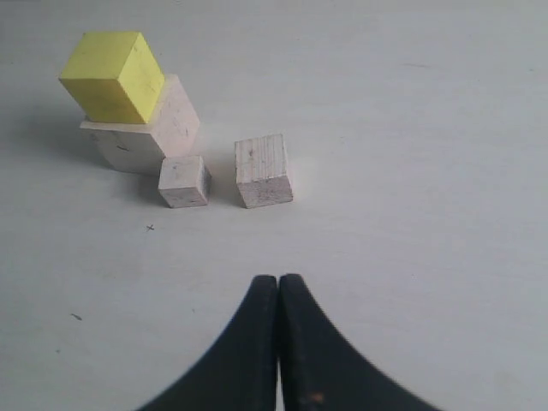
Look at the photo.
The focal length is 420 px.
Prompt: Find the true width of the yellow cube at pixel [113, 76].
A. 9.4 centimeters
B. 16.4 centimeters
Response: A

